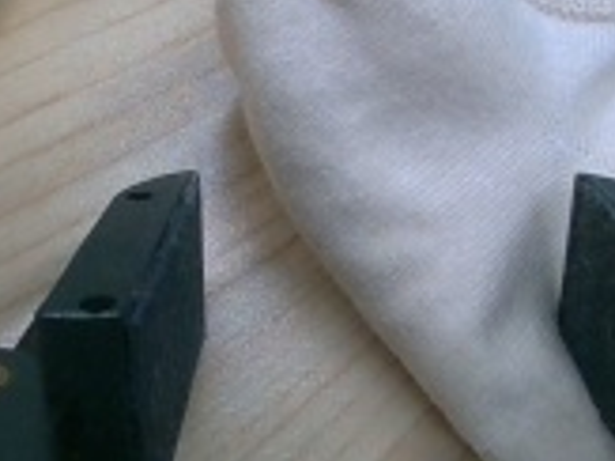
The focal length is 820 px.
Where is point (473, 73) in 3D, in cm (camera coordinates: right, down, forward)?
(2.1, -1.9, 10.1)

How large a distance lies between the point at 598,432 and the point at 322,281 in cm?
4.1

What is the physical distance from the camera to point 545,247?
0.10m

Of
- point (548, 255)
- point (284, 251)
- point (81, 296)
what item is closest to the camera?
point (81, 296)

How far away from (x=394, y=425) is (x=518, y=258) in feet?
0.09

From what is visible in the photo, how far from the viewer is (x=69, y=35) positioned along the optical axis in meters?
0.13

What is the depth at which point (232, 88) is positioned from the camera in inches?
5.00

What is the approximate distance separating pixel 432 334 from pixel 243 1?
0.05m

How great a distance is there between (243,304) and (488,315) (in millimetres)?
33

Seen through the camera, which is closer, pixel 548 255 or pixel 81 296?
pixel 81 296

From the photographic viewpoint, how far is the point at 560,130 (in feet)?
0.32

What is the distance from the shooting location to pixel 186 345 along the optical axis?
0.09m

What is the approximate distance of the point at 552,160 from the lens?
0.315ft

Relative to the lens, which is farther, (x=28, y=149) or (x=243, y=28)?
(x=28, y=149)

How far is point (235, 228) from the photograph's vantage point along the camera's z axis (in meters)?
0.12

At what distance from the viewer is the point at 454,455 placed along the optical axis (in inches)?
4.17

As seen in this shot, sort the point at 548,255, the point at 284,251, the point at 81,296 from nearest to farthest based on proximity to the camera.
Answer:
1. the point at 81,296
2. the point at 548,255
3. the point at 284,251

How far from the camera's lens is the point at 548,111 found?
0.318 ft

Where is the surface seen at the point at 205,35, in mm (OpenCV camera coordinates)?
(-16, -31, 131)

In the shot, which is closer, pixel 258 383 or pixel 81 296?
pixel 81 296

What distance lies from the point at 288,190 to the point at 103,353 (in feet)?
0.13

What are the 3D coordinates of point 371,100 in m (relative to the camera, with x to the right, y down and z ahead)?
(0.008, -0.016, 0.099)

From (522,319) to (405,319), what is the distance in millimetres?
14
